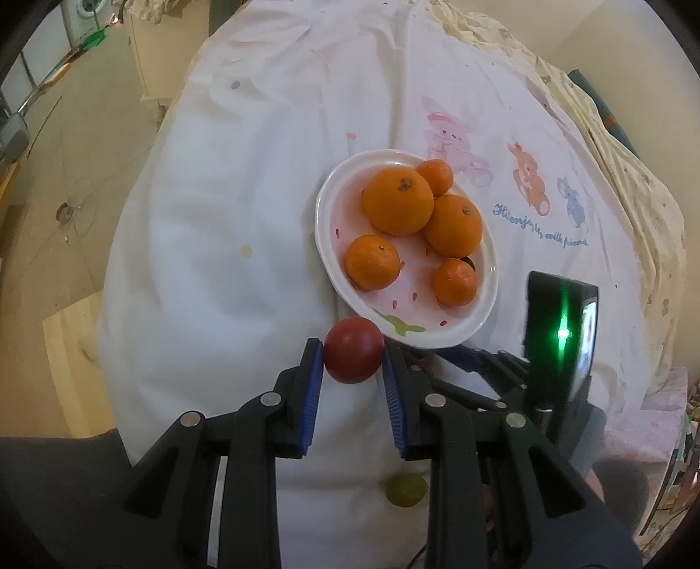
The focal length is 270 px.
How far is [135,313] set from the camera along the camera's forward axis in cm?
15.1

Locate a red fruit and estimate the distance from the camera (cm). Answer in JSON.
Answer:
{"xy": [353, 350], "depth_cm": 11.6}

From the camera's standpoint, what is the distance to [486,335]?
25.4 centimetres

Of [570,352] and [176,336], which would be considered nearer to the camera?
[570,352]

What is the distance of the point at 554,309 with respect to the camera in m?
0.092

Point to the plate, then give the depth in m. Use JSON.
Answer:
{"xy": [325, 228], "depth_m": 0.209}

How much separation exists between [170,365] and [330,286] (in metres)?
0.133

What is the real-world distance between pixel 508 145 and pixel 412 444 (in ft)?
1.587

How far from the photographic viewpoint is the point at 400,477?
17.4cm

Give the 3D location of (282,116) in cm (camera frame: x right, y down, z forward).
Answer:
(-6.6, -15.8, 21.9)

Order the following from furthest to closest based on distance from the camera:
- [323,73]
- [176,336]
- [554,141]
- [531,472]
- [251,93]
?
[554,141] > [323,73] > [251,93] > [176,336] > [531,472]

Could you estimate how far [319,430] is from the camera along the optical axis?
175 mm

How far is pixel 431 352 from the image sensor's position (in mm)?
233

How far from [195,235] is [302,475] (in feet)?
0.627

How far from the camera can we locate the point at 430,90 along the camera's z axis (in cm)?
33.9

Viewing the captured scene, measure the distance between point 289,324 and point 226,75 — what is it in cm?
26.7

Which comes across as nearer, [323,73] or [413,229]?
[413,229]

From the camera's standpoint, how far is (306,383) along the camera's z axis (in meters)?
0.088

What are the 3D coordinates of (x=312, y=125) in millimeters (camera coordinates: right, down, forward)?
(-39, -156, 236)
